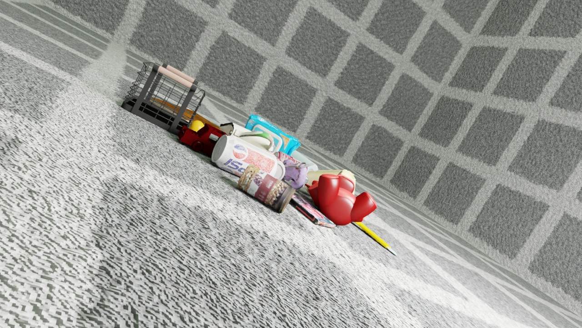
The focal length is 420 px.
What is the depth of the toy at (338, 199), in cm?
106.4
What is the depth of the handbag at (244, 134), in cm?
115.4
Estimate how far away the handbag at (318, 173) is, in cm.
118.8
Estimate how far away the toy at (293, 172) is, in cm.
119.0
